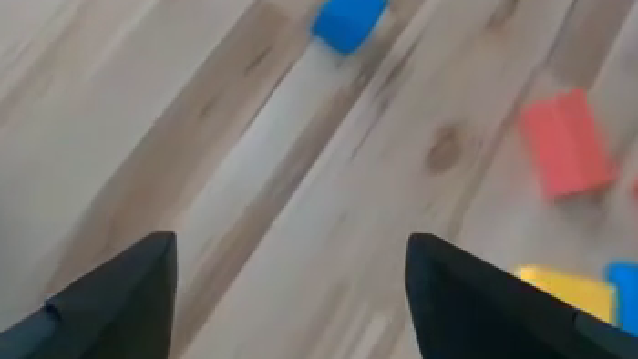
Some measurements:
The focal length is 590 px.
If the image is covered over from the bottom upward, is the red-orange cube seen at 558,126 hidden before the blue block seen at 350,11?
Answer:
yes
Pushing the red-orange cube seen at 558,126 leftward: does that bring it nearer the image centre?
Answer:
yes
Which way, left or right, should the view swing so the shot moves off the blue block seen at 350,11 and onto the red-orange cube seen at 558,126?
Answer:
right
